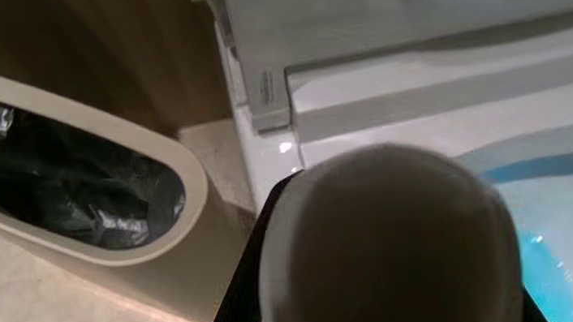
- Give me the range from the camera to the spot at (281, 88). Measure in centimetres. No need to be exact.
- Its depth is about 34 cm.
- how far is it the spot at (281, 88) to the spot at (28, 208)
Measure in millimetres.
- approx 447 mm
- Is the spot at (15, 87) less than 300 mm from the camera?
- No
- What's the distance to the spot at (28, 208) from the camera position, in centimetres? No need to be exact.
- Close to 65 cm.
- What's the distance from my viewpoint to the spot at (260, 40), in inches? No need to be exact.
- About 12 in.
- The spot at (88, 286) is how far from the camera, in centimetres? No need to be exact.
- I'd estimate 76 cm.
